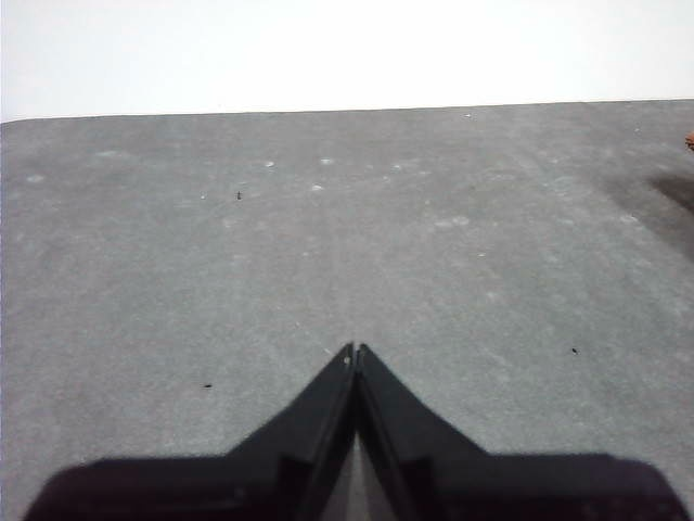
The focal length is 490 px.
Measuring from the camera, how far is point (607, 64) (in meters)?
0.74

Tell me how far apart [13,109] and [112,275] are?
44.6 cm

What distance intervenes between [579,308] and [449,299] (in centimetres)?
8.7

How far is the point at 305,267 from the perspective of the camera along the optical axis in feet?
1.21

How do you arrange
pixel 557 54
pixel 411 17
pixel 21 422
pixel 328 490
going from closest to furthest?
pixel 328 490 → pixel 21 422 → pixel 411 17 → pixel 557 54

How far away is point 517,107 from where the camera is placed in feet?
2.38

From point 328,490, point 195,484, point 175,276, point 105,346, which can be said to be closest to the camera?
point 195,484

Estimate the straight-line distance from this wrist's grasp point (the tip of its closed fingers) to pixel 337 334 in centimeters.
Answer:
17.7

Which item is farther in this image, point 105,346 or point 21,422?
point 105,346

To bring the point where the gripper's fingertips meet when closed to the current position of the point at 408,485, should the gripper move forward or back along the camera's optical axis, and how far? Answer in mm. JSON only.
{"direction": "back", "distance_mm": 64}

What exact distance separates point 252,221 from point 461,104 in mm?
446

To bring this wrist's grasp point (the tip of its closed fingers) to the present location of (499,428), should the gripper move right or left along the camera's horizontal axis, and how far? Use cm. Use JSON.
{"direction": "right", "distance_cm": 7.3}

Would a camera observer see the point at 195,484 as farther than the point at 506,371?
No

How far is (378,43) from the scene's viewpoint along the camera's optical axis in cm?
67.4

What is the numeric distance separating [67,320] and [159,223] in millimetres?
131

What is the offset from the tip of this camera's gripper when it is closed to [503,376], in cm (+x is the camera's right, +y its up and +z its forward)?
(8.5, -3.9, 14.9)

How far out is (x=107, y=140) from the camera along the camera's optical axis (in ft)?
1.94

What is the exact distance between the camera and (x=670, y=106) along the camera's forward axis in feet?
2.44

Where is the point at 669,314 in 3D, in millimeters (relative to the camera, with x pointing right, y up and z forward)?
(210, -36, 331)

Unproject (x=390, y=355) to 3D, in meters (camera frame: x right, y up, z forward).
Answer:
(0.021, -0.056, 0.294)

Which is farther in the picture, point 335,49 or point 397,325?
point 335,49

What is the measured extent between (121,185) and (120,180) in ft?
0.03

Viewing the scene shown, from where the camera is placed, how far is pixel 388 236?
0.41 meters

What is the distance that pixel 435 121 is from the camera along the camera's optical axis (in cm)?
67.2

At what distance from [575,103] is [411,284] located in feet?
1.83

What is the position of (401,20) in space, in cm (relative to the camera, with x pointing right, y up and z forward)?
(6.2, 32.3, 66.2)

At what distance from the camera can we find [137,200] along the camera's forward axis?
1.506 feet
